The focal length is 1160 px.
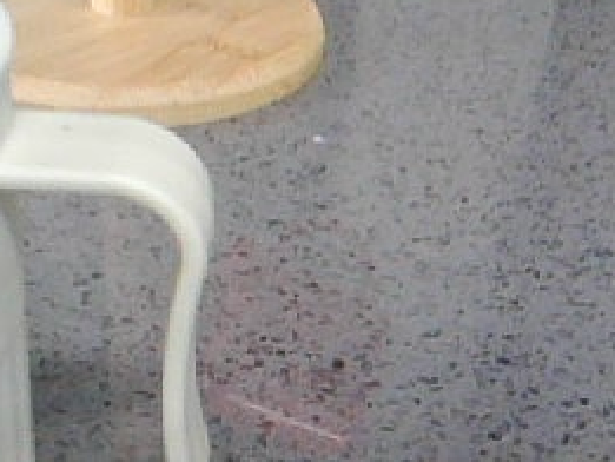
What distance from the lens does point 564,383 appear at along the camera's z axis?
9.88 inches

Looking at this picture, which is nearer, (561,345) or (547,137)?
(561,345)

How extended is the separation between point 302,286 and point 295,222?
0.097ft

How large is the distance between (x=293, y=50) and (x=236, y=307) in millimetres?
127

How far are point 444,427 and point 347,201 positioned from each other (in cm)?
9.2

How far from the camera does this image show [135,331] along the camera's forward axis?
0.852 ft

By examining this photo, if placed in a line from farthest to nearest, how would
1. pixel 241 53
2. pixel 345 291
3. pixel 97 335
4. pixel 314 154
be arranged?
pixel 241 53 > pixel 314 154 > pixel 345 291 > pixel 97 335

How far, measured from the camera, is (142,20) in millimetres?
382

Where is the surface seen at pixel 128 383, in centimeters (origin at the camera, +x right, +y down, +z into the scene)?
(-3.8, 3.2, 24.4)

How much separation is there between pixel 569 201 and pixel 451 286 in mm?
58

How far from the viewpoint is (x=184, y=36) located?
373 millimetres

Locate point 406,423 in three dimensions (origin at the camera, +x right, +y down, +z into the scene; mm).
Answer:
(20, 40, 237)

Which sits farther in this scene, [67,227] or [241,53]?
[241,53]

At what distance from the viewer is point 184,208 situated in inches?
5.93

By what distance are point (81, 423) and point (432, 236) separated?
0.358ft

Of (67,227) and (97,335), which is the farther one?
(67,227)

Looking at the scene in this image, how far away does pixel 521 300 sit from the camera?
0.908ft

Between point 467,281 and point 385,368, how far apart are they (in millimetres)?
42

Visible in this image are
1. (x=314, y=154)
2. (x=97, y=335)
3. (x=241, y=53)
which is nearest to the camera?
(x=97, y=335)

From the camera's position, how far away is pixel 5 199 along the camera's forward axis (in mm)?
153

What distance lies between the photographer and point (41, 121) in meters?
0.156

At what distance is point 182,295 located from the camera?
0.513ft

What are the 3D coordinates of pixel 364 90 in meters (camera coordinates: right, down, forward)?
(0.018, -0.045, 0.374)
